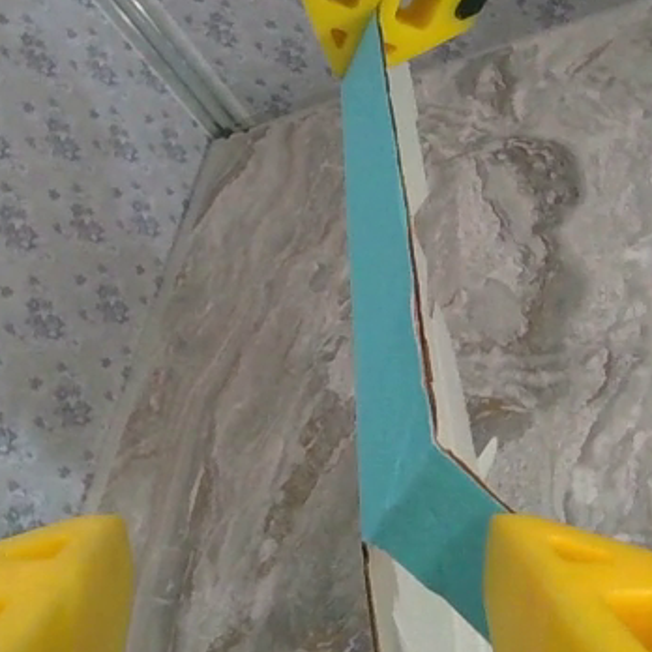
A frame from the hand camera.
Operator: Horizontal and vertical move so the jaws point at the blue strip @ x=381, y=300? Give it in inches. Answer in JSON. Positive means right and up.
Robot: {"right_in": 0.5, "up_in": 0.5}
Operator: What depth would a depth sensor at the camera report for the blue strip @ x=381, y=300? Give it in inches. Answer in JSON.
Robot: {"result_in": 5.0}
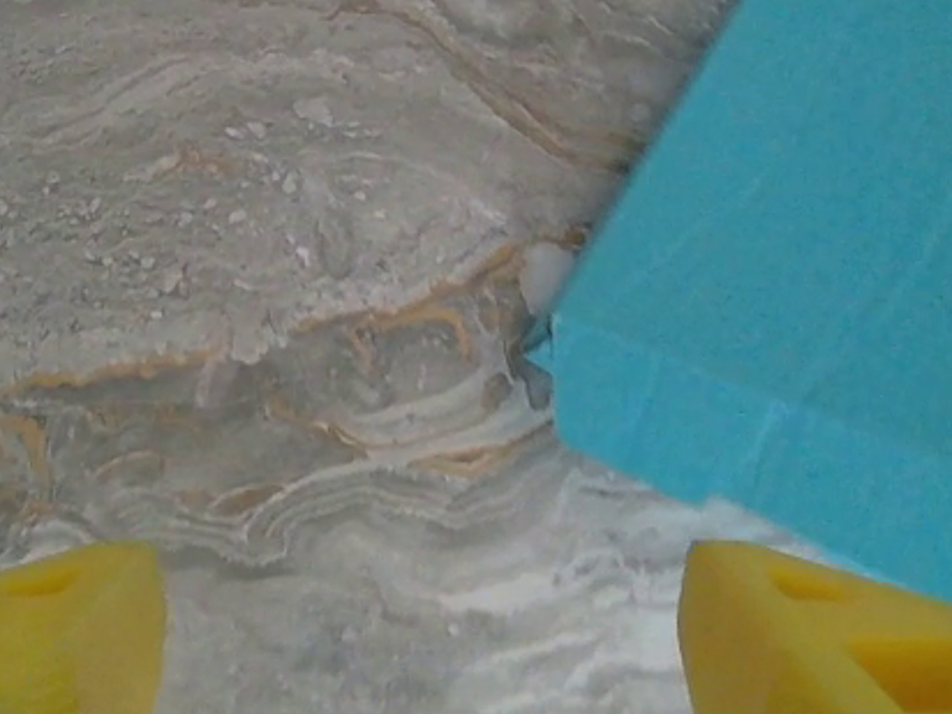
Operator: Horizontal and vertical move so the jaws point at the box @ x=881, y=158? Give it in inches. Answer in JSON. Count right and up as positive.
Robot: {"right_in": 3.9, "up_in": 0.3}
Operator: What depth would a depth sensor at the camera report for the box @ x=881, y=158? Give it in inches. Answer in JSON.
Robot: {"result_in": 7.5}
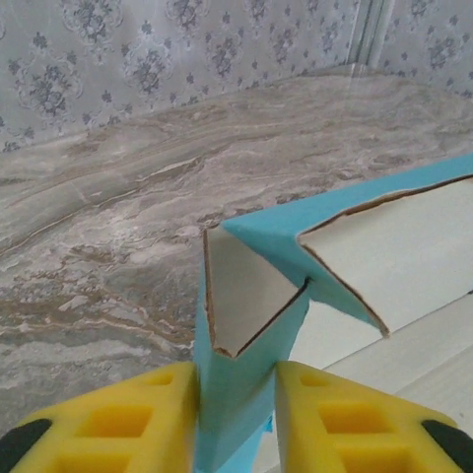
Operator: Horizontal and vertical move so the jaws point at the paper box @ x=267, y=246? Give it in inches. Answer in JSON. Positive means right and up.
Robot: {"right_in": 0.2, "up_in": 1.5}
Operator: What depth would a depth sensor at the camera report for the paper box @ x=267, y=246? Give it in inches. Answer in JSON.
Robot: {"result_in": 2.9}
